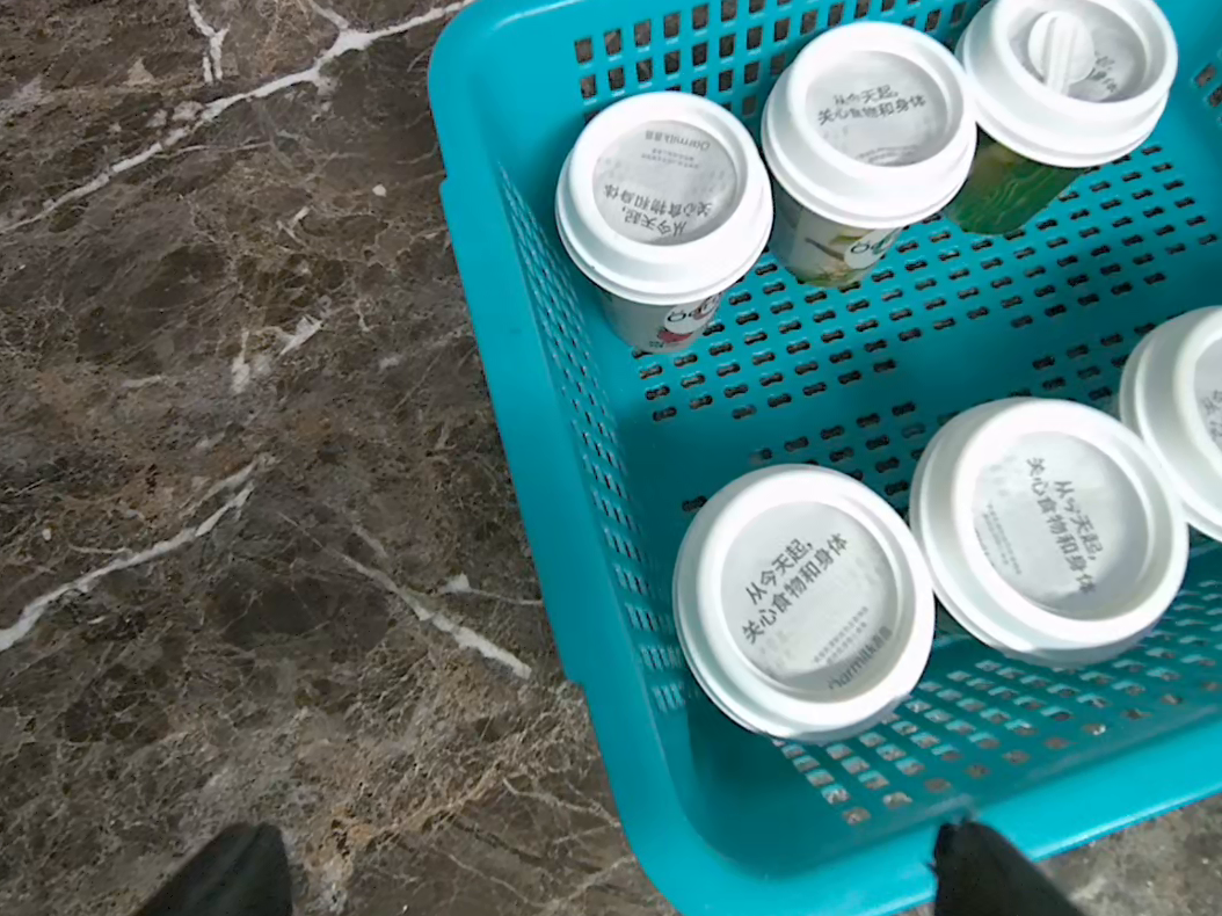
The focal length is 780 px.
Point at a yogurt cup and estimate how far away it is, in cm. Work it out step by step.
Location: (663, 182)
Endpoints: (607, 107), (720, 298)
Size in the image = √((720 − 607)² + (298 − 107)²) = 222 px
Actual size ≈ 7.2 cm
Distance = focal length × actual size / size in the image = 780 × 7.2 / 222 = 25.3 cm
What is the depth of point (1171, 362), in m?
0.231
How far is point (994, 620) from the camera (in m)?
0.213
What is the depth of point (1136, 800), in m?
0.169
